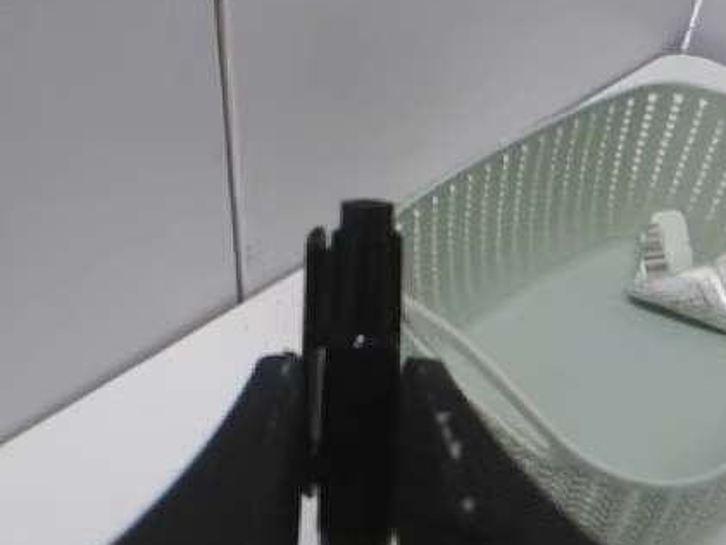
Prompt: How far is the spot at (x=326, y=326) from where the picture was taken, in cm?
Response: about 11.1 cm

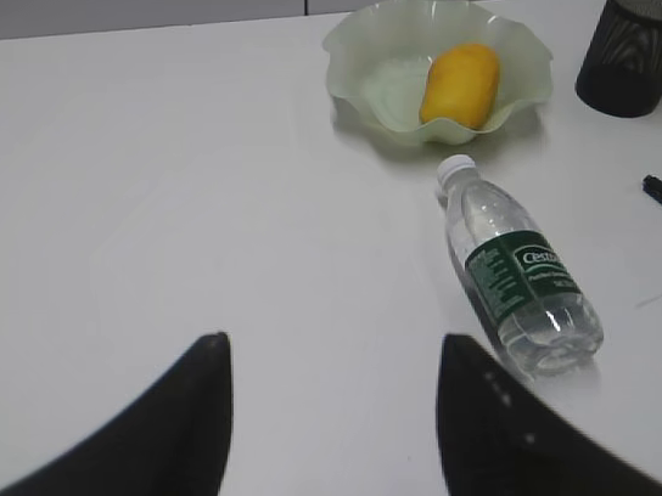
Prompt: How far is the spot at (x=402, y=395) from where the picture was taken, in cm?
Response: about 38.3 cm

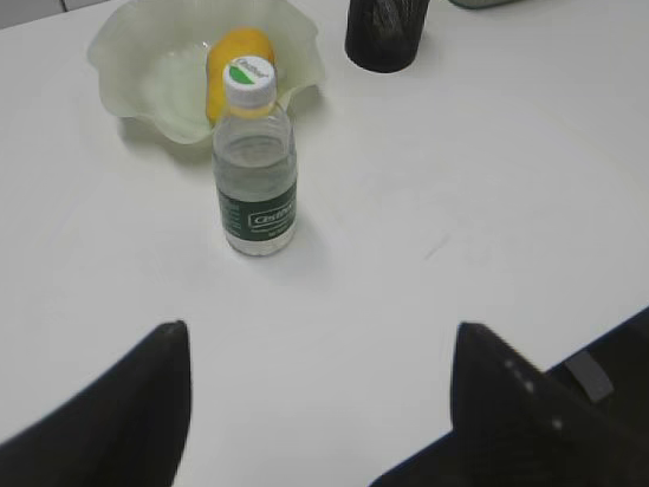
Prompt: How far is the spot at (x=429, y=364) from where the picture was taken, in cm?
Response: about 42.8 cm

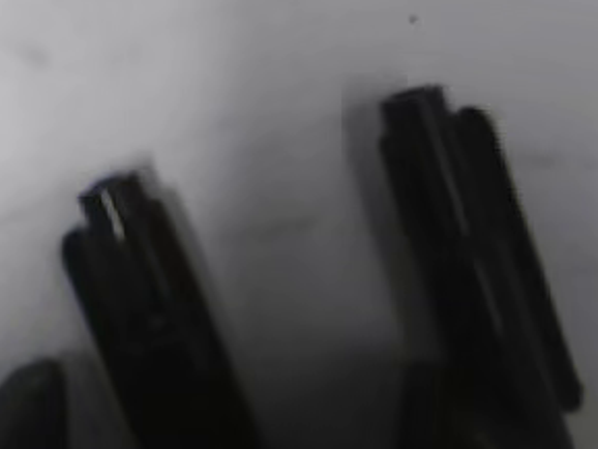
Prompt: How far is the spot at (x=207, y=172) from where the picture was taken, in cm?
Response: about 11.7 cm

